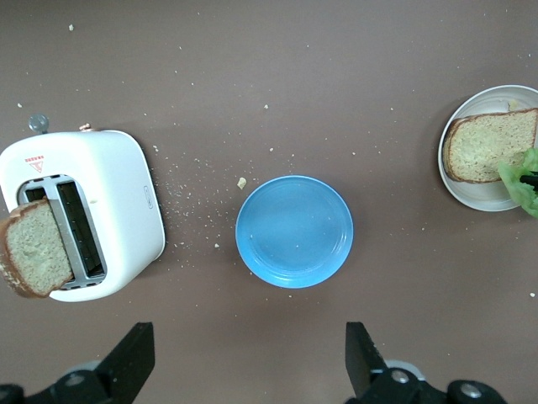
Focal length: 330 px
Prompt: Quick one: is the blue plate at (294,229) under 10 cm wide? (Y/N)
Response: N

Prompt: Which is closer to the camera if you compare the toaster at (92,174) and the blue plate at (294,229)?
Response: the toaster

